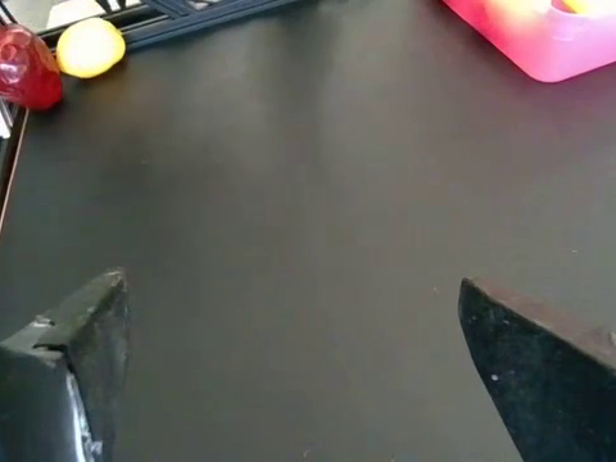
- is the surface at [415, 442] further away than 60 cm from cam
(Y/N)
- N
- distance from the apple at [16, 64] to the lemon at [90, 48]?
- 8.0 cm
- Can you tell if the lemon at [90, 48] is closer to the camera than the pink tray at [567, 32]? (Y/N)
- N
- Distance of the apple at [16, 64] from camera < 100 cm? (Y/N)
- Y
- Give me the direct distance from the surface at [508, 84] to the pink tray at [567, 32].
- 5.7 cm
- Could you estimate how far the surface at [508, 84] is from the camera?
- 38.7 cm
